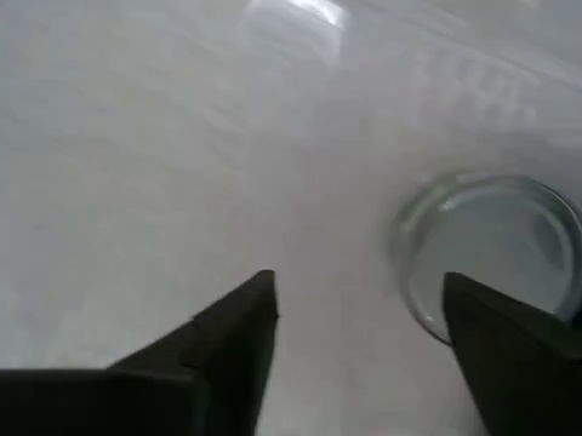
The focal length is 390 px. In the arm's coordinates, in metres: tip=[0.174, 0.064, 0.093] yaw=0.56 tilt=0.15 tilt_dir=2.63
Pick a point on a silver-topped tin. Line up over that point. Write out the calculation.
Silver-topped tin: pixel (492, 252)
Going straight down, the gripper lands at: (358, 211)
Error right in the image ≈ 0.073 m
Error up in the image ≈ -0.022 m
Image right, in the arm's axes = (cos(yaw), sin(yaw)) = (cos(0.56), sin(0.56)) = (0.847, 0.531)
Image up, in the arm's axes = (-sin(yaw), cos(yaw)) = (-0.531, 0.847)
Move = error right * image right + error up * image up = 0.073 * (0.847, 0.531) + (-0.022) * (-0.531, 0.847) = (0.074, 0.020) m
Target = tip + move = (0.174, 0.064) + (0.074, 0.020) = (0.248, 0.084) m
Length of the move = sqrt(0.074^2 + 0.020^2) = 0.077 m
Lined up before moving (within 0.02 m)? 0.077 >= 0.02, so no
